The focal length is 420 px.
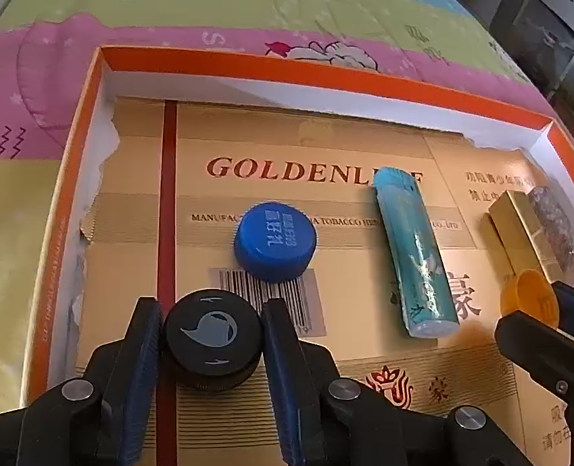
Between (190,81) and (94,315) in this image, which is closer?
(94,315)

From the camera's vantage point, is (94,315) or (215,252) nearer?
(94,315)

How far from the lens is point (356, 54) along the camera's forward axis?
27.8 cm

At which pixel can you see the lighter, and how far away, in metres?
(416, 253), 0.166 metres

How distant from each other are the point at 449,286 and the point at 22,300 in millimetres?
165

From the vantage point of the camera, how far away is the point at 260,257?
147 mm

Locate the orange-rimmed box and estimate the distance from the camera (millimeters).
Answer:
(291, 69), 196 millimeters

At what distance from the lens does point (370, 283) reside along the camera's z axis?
167mm

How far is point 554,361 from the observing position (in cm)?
11.9

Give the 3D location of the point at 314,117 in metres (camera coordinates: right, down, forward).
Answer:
(0.016, -0.061, 0.219)

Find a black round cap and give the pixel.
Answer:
(213, 339)

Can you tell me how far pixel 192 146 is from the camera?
0.186 m

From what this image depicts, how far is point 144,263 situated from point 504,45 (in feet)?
5.703

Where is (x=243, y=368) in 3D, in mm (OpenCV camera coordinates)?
(-11, 39, 116)

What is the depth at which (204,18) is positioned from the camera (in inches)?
10.25

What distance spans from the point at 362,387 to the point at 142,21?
0.856 ft

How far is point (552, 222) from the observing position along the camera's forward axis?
0.206 metres

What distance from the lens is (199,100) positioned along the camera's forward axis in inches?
7.89

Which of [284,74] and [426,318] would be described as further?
[284,74]

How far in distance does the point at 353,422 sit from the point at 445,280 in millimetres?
106

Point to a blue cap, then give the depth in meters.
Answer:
(275,241), 0.150 meters
